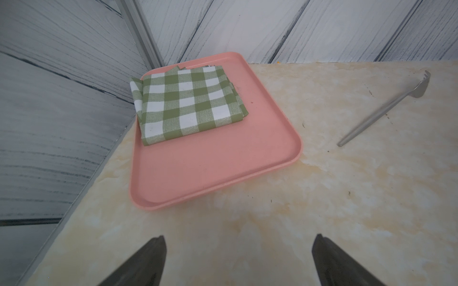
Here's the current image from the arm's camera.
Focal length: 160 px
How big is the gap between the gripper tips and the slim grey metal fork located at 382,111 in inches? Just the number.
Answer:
11.1
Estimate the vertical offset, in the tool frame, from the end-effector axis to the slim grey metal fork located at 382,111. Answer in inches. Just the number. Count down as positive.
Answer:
-1.1
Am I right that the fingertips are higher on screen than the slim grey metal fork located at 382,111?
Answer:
no
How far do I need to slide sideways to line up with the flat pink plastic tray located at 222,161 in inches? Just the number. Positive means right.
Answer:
-0.5
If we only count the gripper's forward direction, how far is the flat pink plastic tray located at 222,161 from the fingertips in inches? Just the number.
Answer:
4.5
